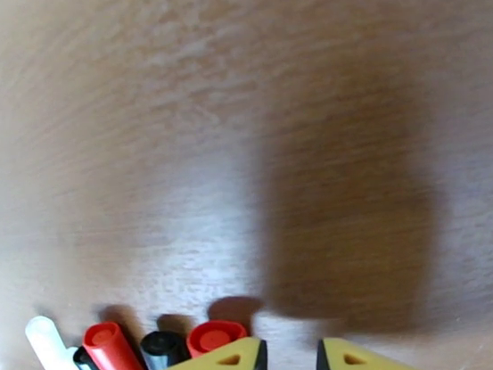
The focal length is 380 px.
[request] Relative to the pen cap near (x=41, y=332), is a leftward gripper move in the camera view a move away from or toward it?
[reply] toward
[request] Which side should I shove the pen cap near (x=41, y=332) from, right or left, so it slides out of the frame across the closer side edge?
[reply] right
